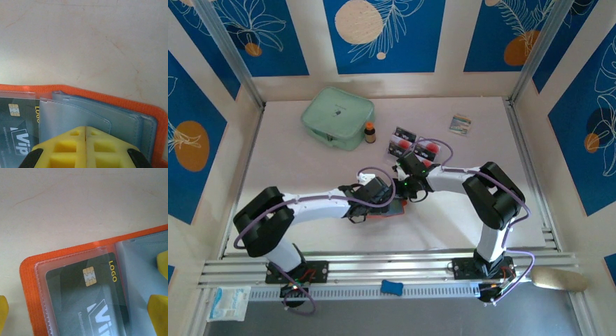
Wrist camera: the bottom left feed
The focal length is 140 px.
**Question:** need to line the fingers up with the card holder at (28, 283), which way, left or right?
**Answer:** Left

